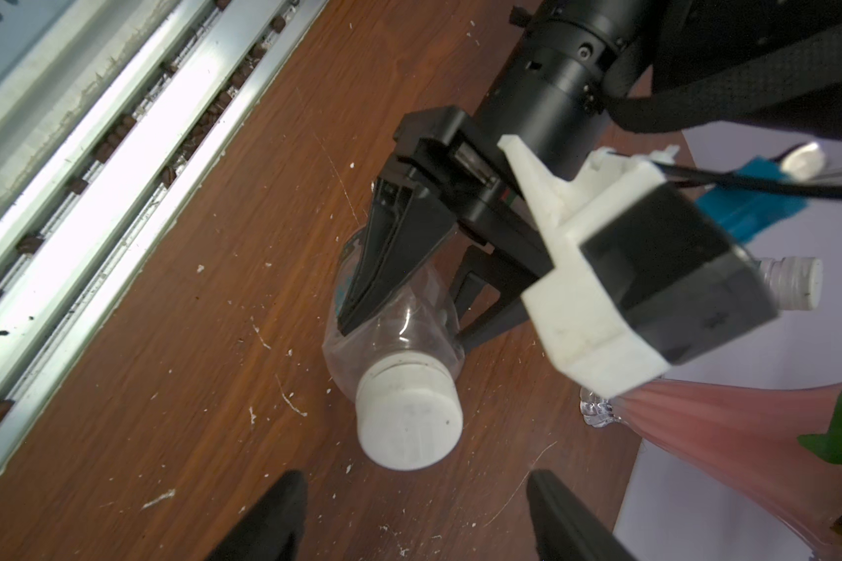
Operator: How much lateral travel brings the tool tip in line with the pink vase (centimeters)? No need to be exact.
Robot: 31 cm right.
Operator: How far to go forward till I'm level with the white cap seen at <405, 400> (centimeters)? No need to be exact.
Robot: ~3 cm.
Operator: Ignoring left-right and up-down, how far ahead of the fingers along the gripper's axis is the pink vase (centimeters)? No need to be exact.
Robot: ~18 cm.
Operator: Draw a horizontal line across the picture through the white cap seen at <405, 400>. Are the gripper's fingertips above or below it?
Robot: Below.
